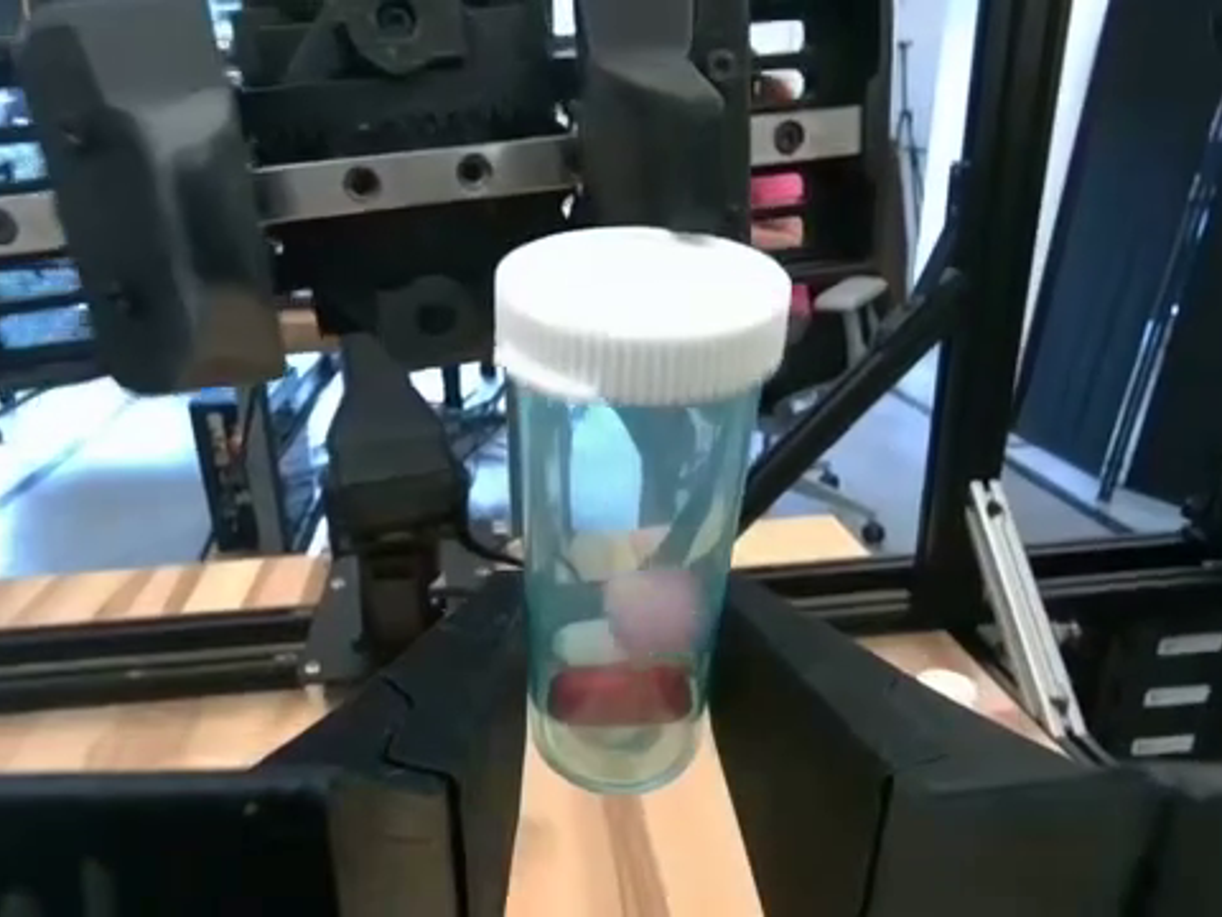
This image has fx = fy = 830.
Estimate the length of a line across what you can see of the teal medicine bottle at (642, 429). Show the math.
Physical size ≈ 6.6 cm
Edge pixels: (642, 227), (642, 793)
Apparent size = 793 − 227 = 566 px
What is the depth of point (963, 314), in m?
0.47
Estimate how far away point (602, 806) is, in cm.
41.9
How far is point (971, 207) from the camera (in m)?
0.46
